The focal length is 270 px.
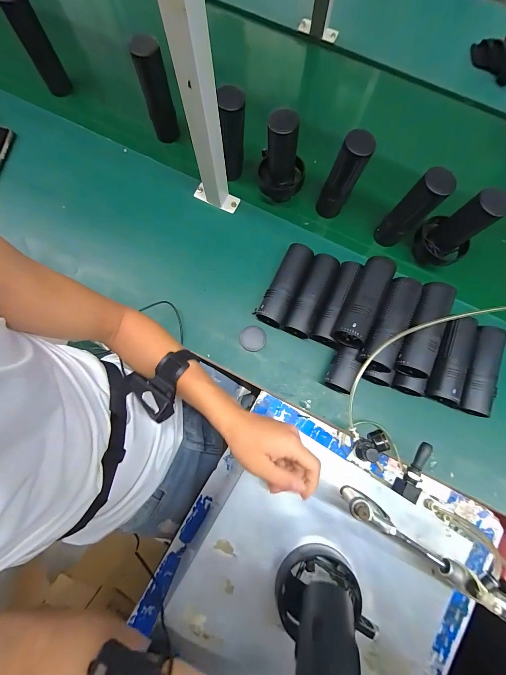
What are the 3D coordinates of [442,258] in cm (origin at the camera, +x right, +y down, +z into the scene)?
(37.7, -15.7, 53.8)

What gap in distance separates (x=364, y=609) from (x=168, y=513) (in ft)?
1.11

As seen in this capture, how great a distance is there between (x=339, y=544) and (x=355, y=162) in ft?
1.89

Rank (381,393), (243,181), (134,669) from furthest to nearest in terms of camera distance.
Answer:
(243,181) → (381,393) → (134,669)

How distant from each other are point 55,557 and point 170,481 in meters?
0.62

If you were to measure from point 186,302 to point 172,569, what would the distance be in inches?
19.75

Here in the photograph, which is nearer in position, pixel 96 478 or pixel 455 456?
pixel 96 478

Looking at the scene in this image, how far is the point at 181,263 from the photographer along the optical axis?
631mm

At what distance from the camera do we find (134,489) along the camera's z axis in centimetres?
41.2

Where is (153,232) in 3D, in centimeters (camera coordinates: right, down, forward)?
(-23.7, -25.0, 64.4)

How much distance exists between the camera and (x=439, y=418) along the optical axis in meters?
0.53

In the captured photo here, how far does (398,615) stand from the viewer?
1.096 ft

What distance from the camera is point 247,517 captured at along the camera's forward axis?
358 mm

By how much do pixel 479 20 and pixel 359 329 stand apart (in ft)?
3.97

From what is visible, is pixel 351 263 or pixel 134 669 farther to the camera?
pixel 351 263

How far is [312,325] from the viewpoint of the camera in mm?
511

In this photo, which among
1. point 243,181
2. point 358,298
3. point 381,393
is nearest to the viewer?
point 358,298

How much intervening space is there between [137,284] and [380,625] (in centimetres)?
70.2

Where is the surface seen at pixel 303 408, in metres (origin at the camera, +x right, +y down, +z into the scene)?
(0.099, 0.138, 0.524)

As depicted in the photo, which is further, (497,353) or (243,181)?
(243,181)

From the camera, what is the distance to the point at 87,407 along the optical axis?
0.33m

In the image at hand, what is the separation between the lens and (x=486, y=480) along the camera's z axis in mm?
502

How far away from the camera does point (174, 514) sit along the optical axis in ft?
1.67
